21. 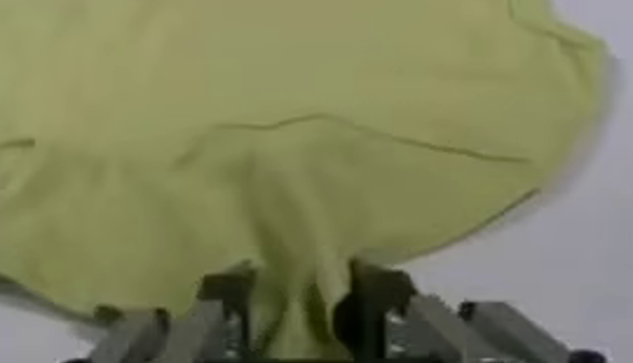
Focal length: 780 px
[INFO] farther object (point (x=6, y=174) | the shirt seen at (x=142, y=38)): The shirt seen at (x=142, y=38).
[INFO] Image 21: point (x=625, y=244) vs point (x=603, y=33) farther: Point (x=603, y=33).
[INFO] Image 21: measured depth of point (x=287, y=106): 34.2 cm.
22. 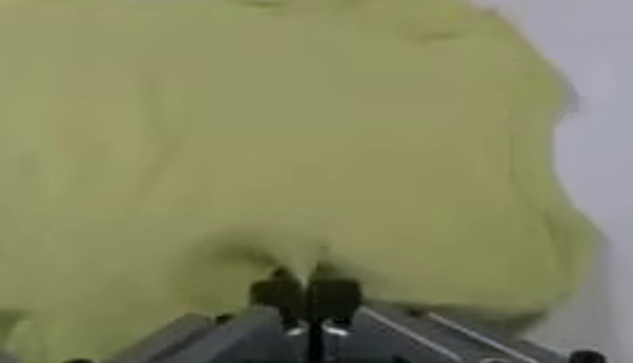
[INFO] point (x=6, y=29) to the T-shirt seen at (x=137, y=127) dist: 19.0 cm.
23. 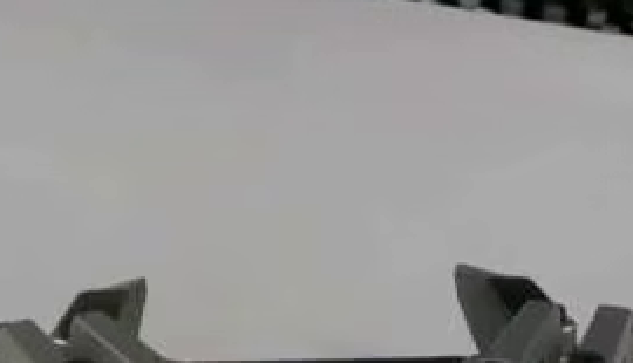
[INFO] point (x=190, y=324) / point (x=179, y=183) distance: 9.7 cm.
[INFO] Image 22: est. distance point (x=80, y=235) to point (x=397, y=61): 24.4 cm.
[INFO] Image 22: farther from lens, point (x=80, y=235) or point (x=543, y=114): Point (x=543, y=114).
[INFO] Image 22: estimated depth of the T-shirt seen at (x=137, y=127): 46.0 cm.
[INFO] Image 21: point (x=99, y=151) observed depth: 30.4 cm.
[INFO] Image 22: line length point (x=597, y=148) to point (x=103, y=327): 29.0 cm.
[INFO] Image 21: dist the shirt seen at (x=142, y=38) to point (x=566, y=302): 25.4 cm.
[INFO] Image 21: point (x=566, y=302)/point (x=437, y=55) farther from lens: Point (x=437, y=55).
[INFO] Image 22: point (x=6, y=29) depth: 57.3 cm.
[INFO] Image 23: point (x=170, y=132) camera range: 44.0 cm.
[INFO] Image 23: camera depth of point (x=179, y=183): 40.5 cm.
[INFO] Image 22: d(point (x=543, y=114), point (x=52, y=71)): 32.3 cm.
